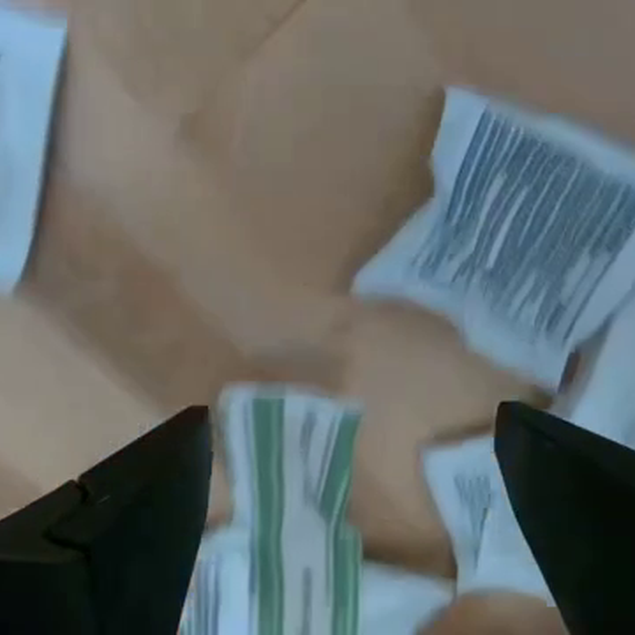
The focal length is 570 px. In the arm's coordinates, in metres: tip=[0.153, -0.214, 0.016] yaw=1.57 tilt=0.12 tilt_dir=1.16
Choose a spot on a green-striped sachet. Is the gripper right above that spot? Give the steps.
Green-striped sachet: at (290, 477)
Where the gripper would land: (333, 375)
Error right in the picture ~ -0.010 m
Error up in the picture ~ -0.025 m
Picture right, in the arm's axes = (cos(yaw), sin(yaw)) = (cos(1.57), sin(1.57)) = (0.001, 1.000)
Picture up, in the arm's axes = (-sin(yaw), cos(yaw)) = (-1.000, 0.001)
Move = error right * picture right + error up * picture up = -0.010 * (0.001, 1.000) + (-0.025) * (-1.000, 0.001) = (0.025, -0.010) m
Goal = tip + move = (0.153, -0.214) + (0.025, -0.010) = (0.178, -0.224) m
Length of the move = sqrt(0.025**2 + (-0.010)**2) = 0.027 m
Lined up (within 0.02 m)? 0.027 >= 0.02, so no
